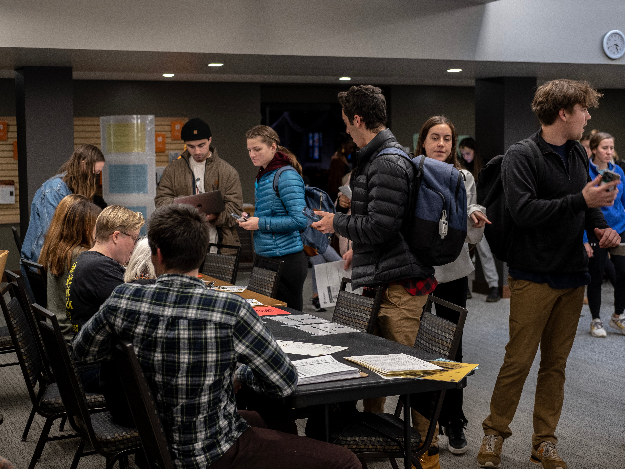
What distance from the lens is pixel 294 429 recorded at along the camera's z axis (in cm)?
272

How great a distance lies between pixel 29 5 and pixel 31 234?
1.83 m

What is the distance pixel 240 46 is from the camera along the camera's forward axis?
223 inches

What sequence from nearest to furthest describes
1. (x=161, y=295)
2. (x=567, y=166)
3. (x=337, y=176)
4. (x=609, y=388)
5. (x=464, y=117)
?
(x=161, y=295), (x=567, y=166), (x=609, y=388), (x=337, y=176), (x=464, y=117)

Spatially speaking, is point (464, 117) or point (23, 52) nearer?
point (23, 52)

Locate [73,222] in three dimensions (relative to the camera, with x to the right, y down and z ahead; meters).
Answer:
(-1.21, -0.06, 3.33)

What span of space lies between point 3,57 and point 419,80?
20.7ft

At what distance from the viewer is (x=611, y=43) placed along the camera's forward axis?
6726 millimetres

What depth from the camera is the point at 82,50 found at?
5.41m

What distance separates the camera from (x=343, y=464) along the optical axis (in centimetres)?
207

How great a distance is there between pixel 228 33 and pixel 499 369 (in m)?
3.54

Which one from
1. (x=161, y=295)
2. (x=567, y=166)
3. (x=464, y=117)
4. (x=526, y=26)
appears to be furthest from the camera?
(x=464, y=117)

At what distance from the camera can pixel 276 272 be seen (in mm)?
3984

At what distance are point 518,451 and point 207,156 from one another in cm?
330

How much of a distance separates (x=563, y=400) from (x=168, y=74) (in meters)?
5.86

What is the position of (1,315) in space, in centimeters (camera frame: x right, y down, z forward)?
(-331, 87, 702)

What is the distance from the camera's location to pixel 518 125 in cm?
775

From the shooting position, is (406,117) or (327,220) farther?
(406,117)

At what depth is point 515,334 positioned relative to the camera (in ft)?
10.5

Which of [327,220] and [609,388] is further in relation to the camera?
[609,388]

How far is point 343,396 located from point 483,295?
633 centimetres

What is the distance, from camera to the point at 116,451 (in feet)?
7.94

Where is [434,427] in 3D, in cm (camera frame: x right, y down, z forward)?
(45, 71, 242)
